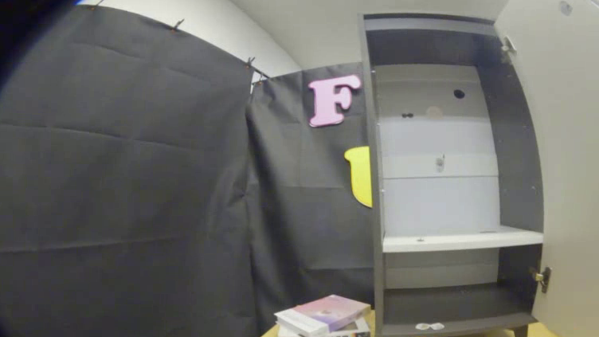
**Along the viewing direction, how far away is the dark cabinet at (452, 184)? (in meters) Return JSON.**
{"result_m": 0.654}

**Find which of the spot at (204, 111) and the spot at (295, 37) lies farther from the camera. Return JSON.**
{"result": "spot at (295, 37)"}

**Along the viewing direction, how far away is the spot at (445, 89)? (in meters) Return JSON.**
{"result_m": 0.717}

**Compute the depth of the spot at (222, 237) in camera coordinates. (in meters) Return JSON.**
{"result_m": 1.057}

